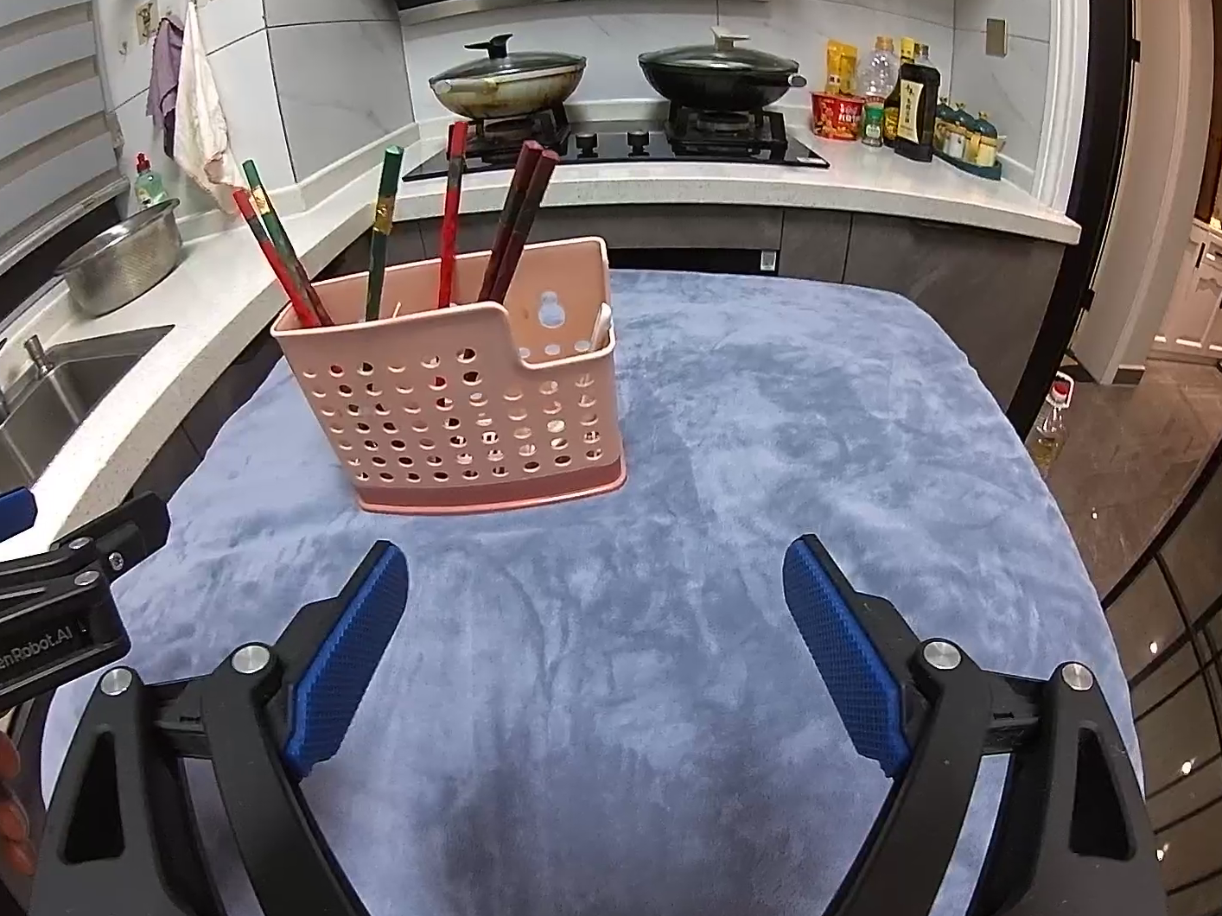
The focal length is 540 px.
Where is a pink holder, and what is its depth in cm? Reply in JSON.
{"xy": [466, 407], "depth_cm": 28.3}
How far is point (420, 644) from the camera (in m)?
0.256
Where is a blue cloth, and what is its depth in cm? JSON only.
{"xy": [595, 743], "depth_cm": 21.1}
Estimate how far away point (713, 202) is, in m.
0.771
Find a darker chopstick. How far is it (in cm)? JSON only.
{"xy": [529, 154], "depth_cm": 19.9}
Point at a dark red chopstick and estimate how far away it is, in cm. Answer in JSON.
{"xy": [456, 146], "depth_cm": 26.4}
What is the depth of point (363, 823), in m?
0.175
